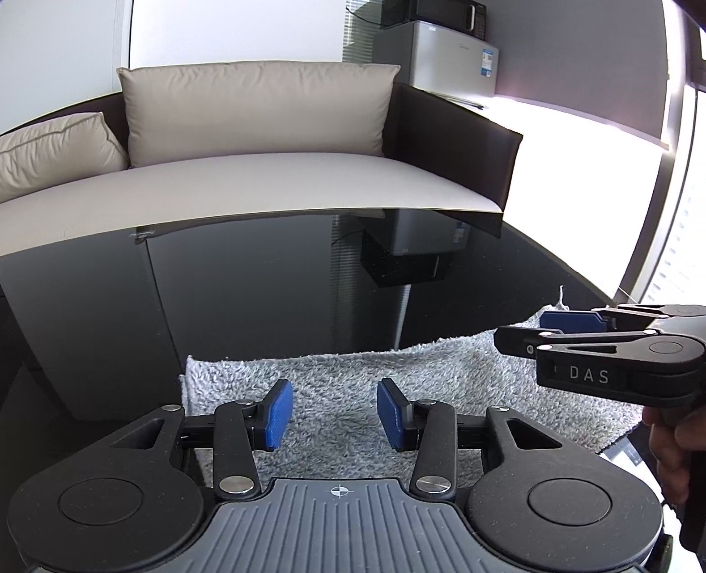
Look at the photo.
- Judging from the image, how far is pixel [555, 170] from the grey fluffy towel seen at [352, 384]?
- Roughly 54.4 inches in a straight line.
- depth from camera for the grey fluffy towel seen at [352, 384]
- 7.4 inches, roughly.
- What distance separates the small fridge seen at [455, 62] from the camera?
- I'd say 47.0 inches.
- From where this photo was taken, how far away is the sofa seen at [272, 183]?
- Maybe 26.4 inches.
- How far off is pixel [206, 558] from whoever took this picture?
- The depth is 1.5 inches.
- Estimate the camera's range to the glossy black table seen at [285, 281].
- Its depth is about 11.6 inches.
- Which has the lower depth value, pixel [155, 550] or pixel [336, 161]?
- I'd say pixel [155, 550].
